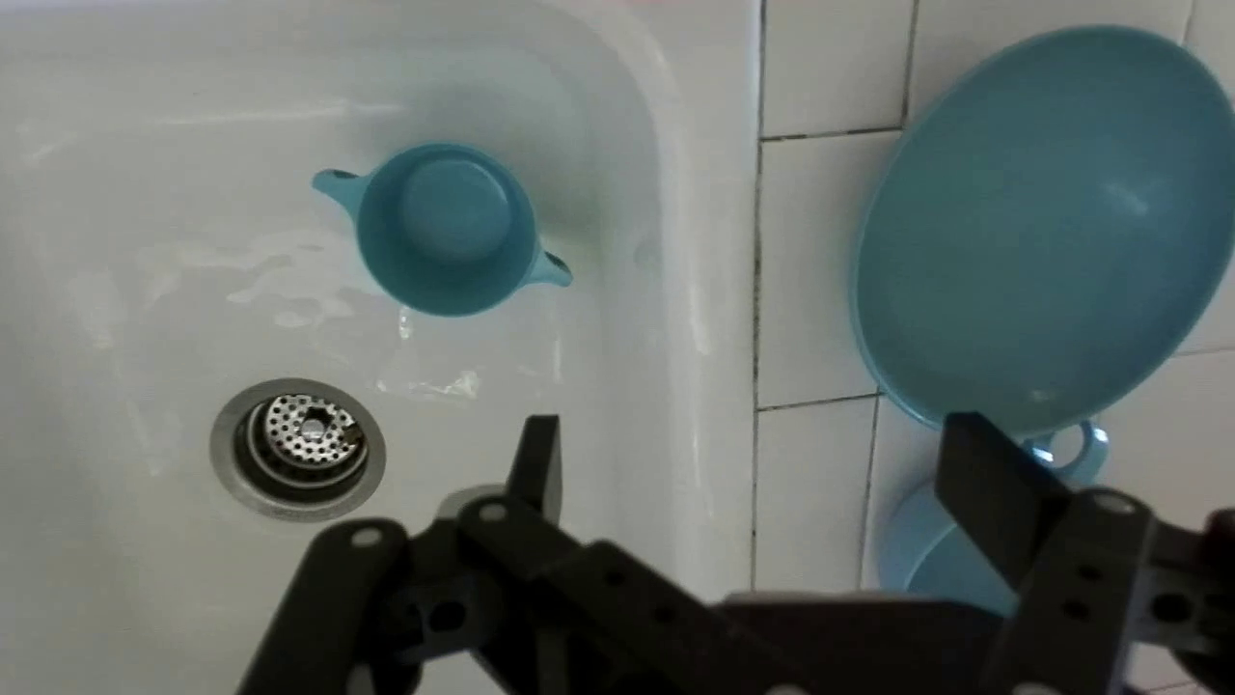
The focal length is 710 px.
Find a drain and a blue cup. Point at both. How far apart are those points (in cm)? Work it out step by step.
Drain: at (297, 450), depth ≈ 49.3 cm
Blue cup: at (439, 206), depth ≈ 43.4 cm
Gap across the image ≈ 19.5 cm
Depth gap = 49.3 − 43.4 = 5.9 cm
Distance = √(gap across the image² + depth gap²) = √(19.5² + 5.9²) = 20.4 cm
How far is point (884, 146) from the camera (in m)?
0.267
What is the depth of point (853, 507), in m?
0.338
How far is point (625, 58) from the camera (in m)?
0.250
